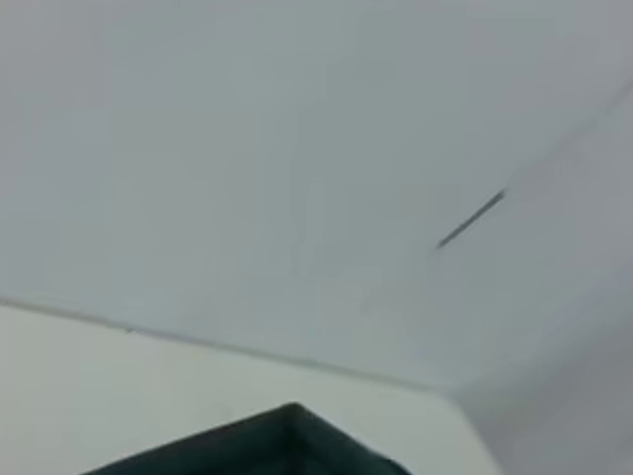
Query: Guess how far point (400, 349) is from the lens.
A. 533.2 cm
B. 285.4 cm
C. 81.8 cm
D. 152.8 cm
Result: C
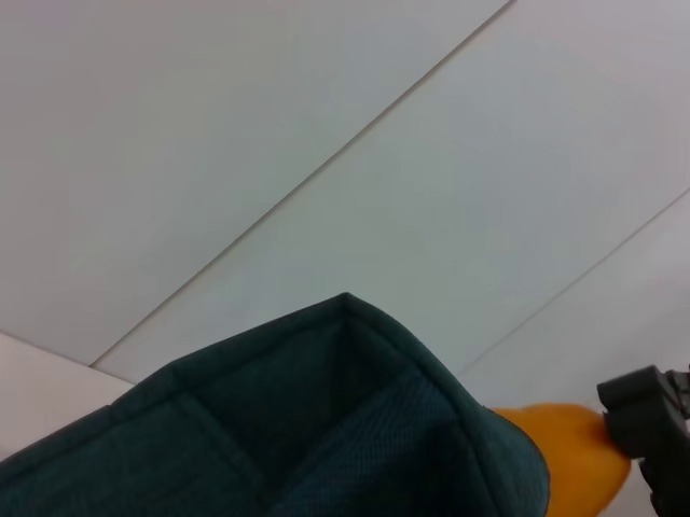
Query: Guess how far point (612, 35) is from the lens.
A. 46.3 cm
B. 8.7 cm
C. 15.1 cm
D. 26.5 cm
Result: A
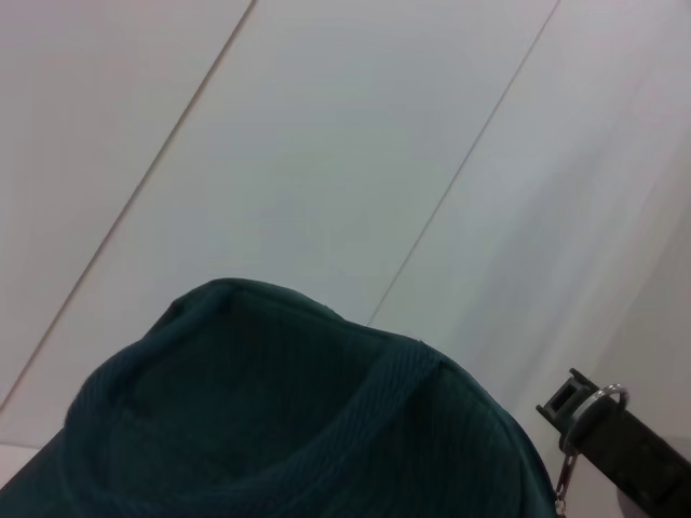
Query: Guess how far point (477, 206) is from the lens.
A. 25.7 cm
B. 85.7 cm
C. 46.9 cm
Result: B
